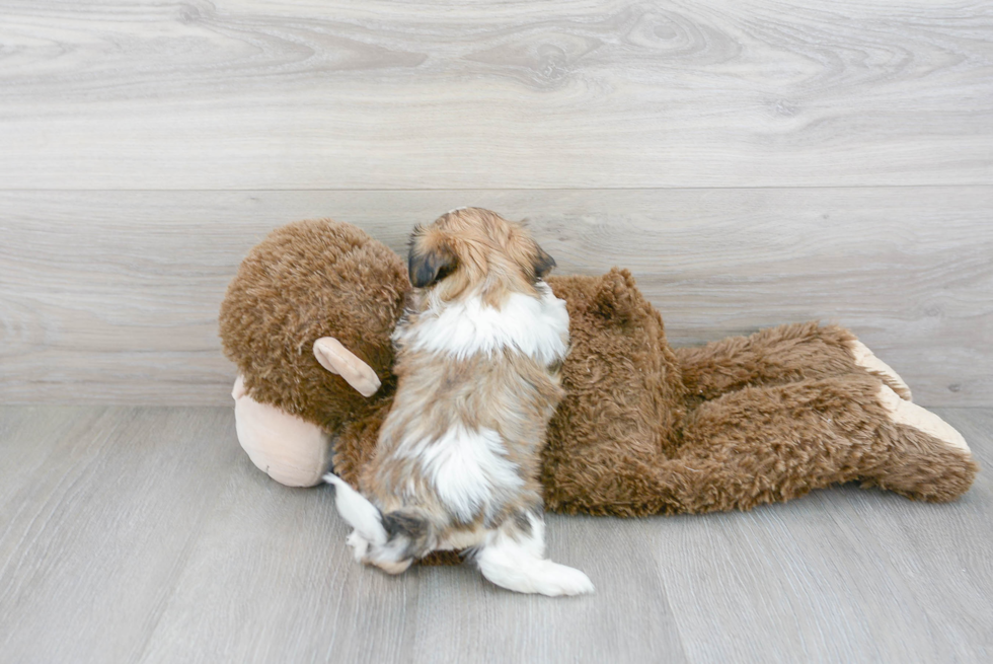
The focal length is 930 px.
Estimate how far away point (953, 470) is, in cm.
77.1
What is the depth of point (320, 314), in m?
0.74
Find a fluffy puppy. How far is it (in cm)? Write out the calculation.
Pixel: (468, 409)
Edges: (456, 548), (486, 211)
Apparent size = sqrt((486 - 456)**2 + (548 - 211)**2) = 338 px
Physical size ~ 25.1 cm
Distance = focal length * physical size / apparent size = 930 * 25.1 / 338 = 69.1 cm
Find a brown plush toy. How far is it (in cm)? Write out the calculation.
Pixel: (605, 407)
Edges: (225, 336), (970, 452)
Apparent size = sqrt((970 - 225)**2 + (452 - 336)**2) = 754 px
Physical size ~ 62.2 cm
Distance = focal length * physical size / apparent size = 930 * 62.2 / 754 = 76.7 cm
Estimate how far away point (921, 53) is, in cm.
81.2
